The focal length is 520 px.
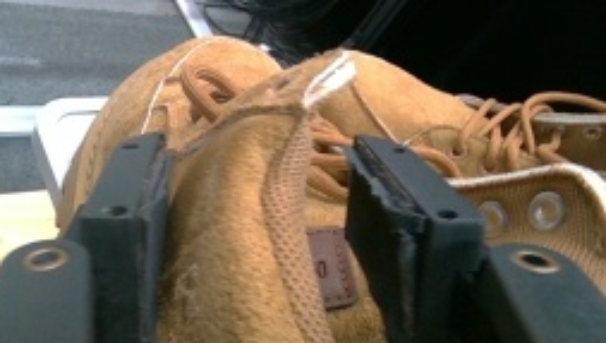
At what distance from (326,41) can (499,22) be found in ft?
1.830

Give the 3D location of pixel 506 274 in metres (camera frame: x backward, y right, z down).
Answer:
(-0.073, 0.027, 0.014)

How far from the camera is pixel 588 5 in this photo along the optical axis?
1295 millimetres

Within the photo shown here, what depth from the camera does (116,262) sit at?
78 millimetres

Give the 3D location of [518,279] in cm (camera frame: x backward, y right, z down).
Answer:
(-7.2, 2.8, 1.4)

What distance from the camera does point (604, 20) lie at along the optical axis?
4.189 ft

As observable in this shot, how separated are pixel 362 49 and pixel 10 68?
3.202 feet

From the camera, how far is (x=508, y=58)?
1.442 metres

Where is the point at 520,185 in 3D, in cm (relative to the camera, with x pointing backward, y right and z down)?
(-12.4, 4.8, 0.3)

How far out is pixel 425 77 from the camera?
5.317 feet

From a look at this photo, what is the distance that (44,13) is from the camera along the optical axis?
1.436 meters

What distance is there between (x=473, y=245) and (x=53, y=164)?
8.02 inches

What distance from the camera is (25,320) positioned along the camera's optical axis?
0.059 meters

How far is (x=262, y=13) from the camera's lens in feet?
6.332

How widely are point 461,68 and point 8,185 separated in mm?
1219

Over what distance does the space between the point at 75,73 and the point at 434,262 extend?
146.0 cm

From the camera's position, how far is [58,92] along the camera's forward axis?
1285 mm

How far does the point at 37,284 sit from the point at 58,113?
0.205 meters
